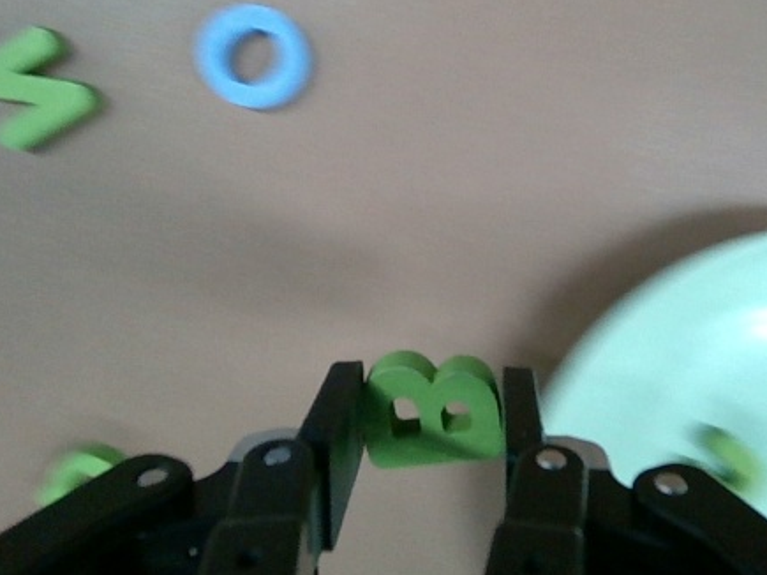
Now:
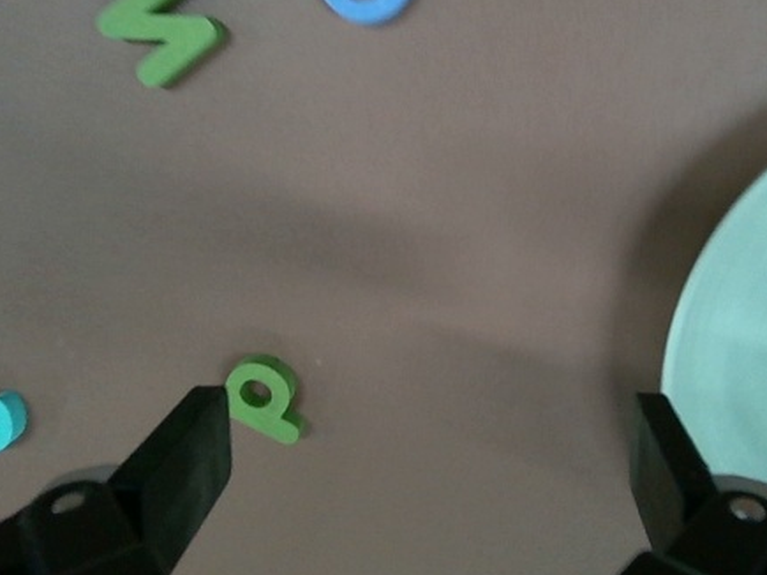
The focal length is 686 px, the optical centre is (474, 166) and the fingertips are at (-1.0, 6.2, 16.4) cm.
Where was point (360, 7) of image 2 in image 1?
[249, 91]
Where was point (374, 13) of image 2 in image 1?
[263, 97]
